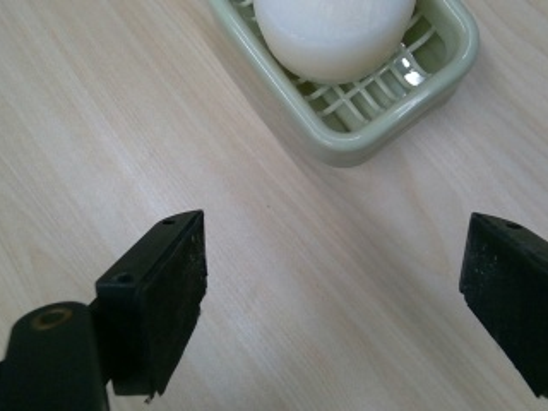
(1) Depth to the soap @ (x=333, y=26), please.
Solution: About 0.139 m.
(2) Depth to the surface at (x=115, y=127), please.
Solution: About 0.211 m.
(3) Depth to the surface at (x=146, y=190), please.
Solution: About 0.206 m.
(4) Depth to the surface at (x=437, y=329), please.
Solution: About 0.176 m.
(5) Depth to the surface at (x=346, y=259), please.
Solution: About 0.185 m.
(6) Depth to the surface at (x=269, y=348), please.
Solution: About 0.190 m.
